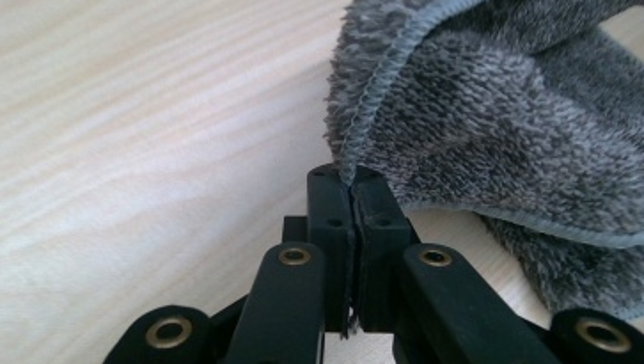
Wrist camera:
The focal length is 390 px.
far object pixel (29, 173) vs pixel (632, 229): pixel (29, 173)
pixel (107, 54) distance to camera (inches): 7
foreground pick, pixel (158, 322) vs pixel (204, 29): pixel (158, 322)
